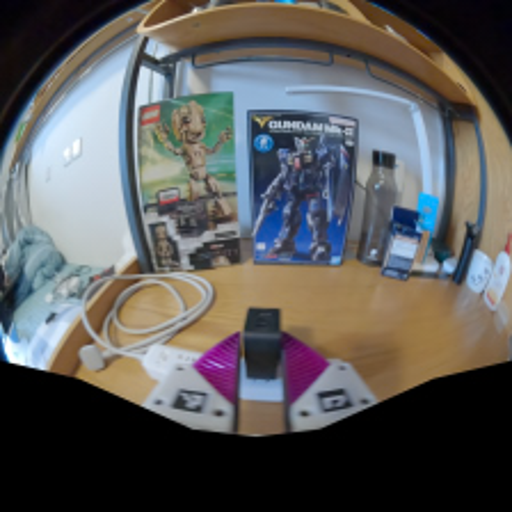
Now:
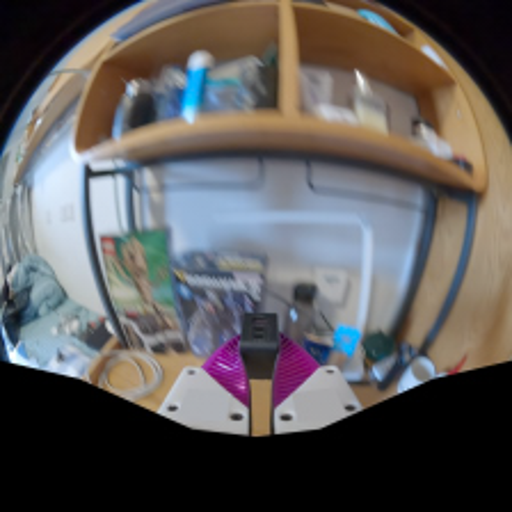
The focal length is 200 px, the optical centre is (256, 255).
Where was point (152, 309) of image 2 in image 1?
[203, 189]
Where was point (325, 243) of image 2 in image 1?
[379, 137]
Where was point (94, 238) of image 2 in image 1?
[134, 107]
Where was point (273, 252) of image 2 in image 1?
hidden
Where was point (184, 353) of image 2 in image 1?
[239, 261]
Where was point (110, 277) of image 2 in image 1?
[147, 155]
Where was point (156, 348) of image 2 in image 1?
[199, 259]
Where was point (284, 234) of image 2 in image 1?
hidden
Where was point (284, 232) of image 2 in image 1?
hidden
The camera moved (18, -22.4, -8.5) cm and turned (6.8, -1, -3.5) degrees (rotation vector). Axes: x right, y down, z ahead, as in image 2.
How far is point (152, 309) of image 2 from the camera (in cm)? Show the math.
In image 1: (203, 189)
Lens distortion: too large to triangulate
Depth ≈ 44.9 cm
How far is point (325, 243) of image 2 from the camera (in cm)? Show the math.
In image 1: (379, 137)
Lens distortion: too large to triangulate
Depth ≈ 51.2 cm
